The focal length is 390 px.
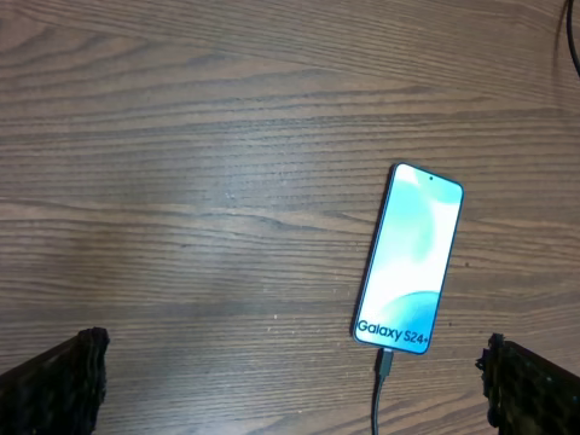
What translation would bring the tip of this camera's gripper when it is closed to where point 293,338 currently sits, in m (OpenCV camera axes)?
(0.000, 0.063, 0.219)

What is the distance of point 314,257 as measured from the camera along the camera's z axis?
1.055ft

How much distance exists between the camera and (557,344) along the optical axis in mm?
394

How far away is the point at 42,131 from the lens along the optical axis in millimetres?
269

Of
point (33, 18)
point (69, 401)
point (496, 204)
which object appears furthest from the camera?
point (496, 204)

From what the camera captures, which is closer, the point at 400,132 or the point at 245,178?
the point at 245,178

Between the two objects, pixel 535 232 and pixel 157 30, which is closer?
pixel 157 30

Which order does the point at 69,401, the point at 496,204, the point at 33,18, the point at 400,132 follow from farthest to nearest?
the point at 496,204, the point at 400,132, the point at 33,18, the point at 69,401

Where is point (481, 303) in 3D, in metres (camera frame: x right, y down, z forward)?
(0.183, 0.083, 0.368)

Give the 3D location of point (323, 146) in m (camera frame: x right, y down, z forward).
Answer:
(0.028, -0.059, 0.327)

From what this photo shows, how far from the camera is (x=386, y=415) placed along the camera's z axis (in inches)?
13.22

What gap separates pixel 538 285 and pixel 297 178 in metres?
0.275

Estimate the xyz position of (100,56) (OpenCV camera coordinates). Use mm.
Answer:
(-134, -114, 281)

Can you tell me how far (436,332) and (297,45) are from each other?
280mm

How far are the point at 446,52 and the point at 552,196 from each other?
0.612 feet

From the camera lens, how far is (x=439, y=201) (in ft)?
1.136

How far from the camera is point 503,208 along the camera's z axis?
0.378 m

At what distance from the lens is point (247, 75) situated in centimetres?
31.0

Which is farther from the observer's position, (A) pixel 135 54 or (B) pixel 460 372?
(B) pixel 460 372

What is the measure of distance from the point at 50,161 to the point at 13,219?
0.146 ft

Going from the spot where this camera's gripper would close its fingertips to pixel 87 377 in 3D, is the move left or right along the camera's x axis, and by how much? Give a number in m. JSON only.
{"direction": "left", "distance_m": 0.047}

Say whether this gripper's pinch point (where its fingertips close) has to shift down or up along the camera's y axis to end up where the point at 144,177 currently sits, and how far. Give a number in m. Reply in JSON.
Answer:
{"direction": "up", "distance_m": 0.063}

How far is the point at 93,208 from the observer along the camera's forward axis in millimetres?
277

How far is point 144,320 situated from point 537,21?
1.548 feet

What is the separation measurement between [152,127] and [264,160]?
0.279 feet

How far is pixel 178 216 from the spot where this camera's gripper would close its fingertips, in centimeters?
21.7

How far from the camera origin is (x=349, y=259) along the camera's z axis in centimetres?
33.0
